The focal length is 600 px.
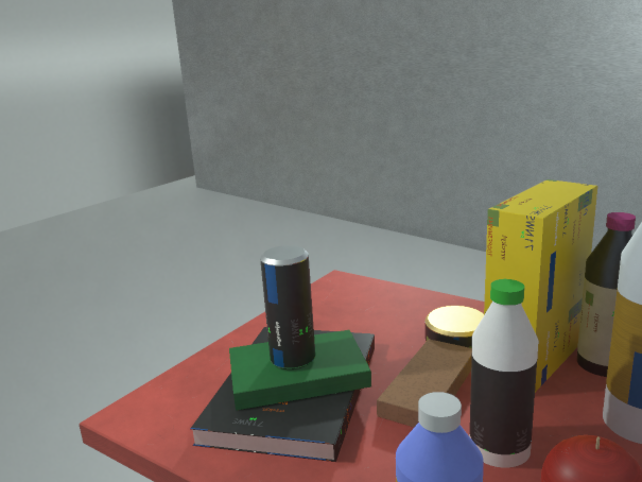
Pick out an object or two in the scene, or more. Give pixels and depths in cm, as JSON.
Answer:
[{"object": "can", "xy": [288, 306], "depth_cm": 64.8}, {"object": "bottle", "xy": [503, 378], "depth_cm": 53.7}, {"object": "box", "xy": [423, 378], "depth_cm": 68.3}]

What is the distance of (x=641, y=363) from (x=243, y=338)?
1.669ft

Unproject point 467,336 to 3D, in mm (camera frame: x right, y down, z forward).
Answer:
(186, 121, 751)

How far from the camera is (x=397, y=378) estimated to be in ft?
2.252

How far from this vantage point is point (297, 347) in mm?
666

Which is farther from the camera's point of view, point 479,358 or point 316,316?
point 316,316

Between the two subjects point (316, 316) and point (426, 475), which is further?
point (316, 316)

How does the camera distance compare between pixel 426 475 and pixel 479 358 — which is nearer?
pixel 426 475

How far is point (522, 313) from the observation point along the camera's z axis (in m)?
0.536

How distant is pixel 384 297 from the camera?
0.947m

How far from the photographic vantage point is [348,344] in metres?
0.725

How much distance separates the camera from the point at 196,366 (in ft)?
2.574

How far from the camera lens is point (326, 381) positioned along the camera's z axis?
0.660 m

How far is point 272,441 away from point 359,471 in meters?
0.094

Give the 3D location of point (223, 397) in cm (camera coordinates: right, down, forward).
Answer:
(-10.9, 17.6, 67.5)

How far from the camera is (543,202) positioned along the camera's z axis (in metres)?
0.654

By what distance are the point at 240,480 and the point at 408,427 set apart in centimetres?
18.3

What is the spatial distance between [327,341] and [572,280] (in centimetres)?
30.5
